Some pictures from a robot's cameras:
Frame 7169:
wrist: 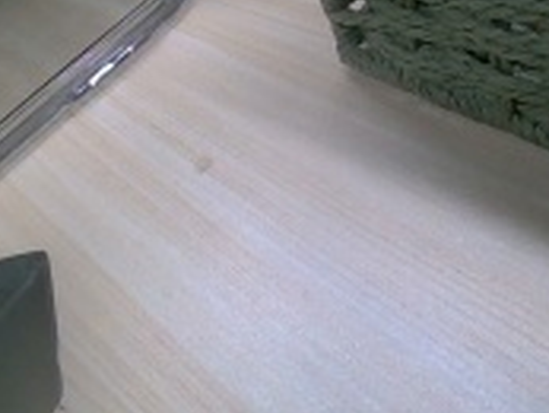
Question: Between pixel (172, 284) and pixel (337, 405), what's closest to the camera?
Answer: pixel (337, 405)

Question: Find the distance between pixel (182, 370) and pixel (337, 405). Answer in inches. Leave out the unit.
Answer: 1.6

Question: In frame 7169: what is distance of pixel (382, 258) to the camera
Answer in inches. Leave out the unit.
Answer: 6.5

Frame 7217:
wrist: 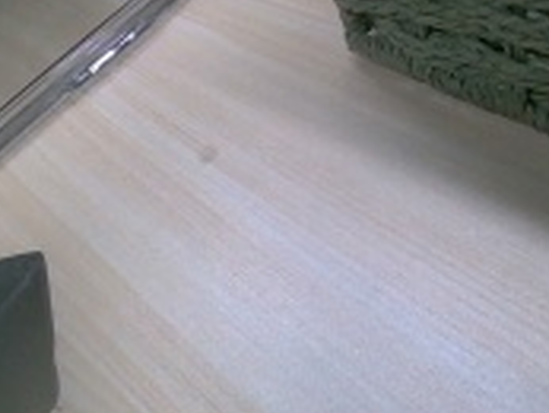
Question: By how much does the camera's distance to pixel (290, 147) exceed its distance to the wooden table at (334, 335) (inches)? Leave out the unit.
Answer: 1.6

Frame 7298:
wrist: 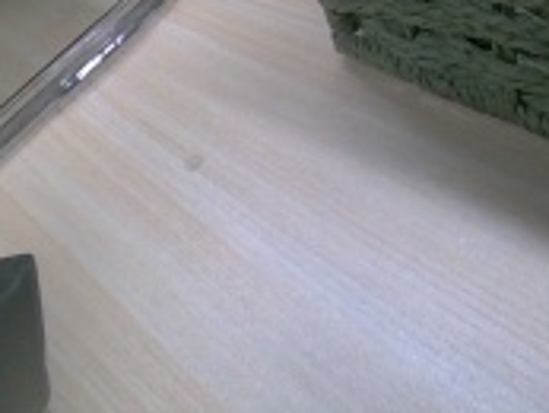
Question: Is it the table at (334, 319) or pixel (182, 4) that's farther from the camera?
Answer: pixel (182, 4)

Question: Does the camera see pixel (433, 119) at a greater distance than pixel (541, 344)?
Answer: yes

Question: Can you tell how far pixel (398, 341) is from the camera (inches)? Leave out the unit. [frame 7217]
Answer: 5.7

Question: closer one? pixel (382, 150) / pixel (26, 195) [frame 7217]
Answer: pixel (382, 150)

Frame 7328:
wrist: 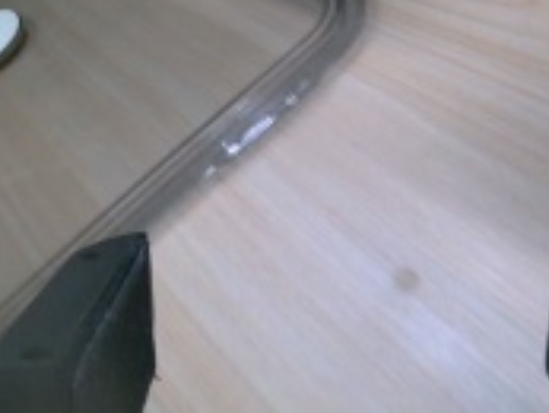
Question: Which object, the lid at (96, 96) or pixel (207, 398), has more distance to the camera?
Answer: lid at (96, 96)

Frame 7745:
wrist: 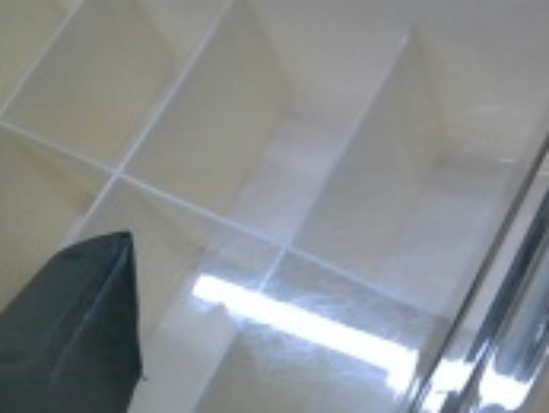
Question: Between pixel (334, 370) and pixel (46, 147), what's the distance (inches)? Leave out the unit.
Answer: 4.1

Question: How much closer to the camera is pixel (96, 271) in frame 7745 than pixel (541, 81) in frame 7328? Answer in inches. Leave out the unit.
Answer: 3.4

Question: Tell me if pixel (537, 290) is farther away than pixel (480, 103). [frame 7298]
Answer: no

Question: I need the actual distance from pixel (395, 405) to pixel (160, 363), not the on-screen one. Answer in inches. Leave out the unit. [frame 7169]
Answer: 2.4

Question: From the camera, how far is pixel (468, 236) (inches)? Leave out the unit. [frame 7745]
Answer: 7.4

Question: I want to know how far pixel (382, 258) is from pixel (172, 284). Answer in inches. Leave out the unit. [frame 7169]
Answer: 2.2

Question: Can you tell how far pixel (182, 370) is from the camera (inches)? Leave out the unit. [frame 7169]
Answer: 6.5

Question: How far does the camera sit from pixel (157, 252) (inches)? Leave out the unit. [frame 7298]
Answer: 7.2

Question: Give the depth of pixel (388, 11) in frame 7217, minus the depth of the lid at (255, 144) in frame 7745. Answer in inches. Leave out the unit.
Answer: -1.8

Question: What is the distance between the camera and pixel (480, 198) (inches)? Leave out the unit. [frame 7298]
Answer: 6.1

